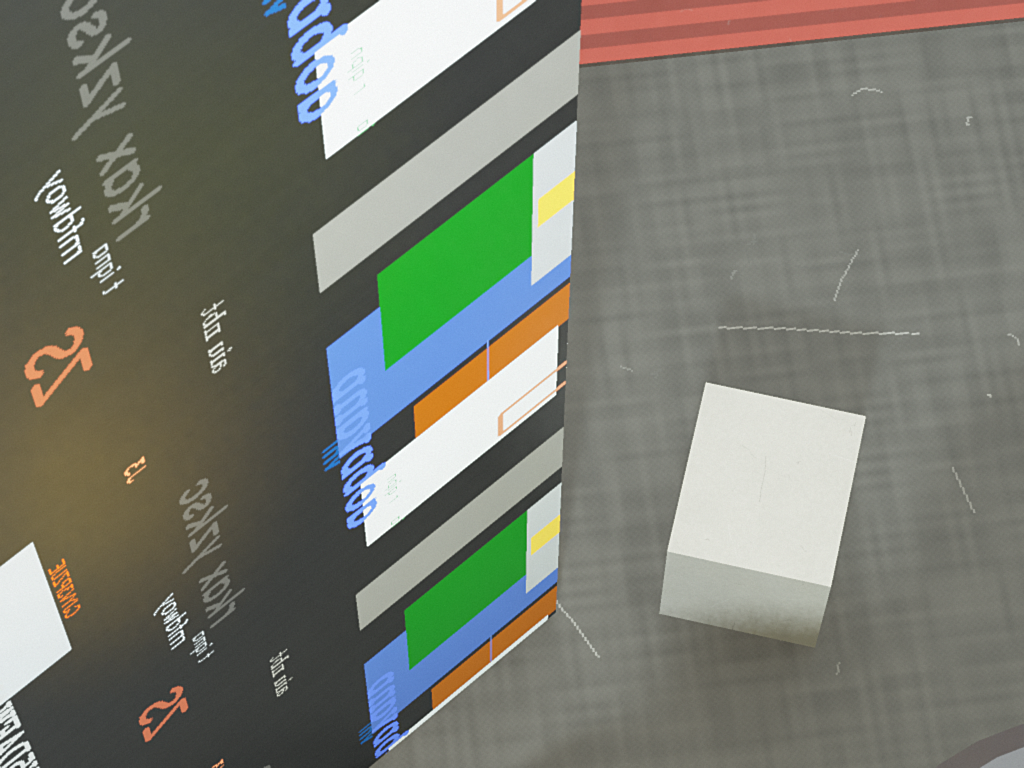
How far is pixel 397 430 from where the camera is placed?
1.396 feet

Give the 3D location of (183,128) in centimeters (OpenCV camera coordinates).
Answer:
(-3.3, -2.6, 31.8)

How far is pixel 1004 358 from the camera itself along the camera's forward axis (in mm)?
568

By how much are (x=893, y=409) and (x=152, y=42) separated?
284 millimetres

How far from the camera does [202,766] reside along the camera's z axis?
1.547 ft

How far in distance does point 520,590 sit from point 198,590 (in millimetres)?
114

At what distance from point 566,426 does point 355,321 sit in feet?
0.584

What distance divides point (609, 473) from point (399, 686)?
0.218 feet

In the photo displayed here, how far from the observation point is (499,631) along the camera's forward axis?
531mm

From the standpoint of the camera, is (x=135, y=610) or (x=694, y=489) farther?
(x=694, y=489)

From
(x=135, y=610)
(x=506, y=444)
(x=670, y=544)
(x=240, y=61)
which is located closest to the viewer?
(x=240, y=61)

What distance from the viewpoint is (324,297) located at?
0.375 metres

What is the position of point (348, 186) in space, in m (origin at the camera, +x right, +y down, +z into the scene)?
(-0.018, -0.022, 0.357)

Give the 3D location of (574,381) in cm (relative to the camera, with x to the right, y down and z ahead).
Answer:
(1.1, 0.0, 56.6)

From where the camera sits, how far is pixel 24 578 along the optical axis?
373 millimetres

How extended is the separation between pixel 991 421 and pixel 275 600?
171mm

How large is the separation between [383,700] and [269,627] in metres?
0.069

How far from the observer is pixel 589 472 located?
1.832 feet

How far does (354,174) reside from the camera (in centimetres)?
35.5

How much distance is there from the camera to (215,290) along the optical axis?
13.85 inches

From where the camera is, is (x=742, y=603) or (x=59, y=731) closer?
(x=59, y=731)

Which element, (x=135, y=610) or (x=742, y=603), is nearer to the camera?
(x=135, y=610)

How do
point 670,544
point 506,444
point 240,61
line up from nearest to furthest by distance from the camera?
point 240,61, point 506,444, point 670,544
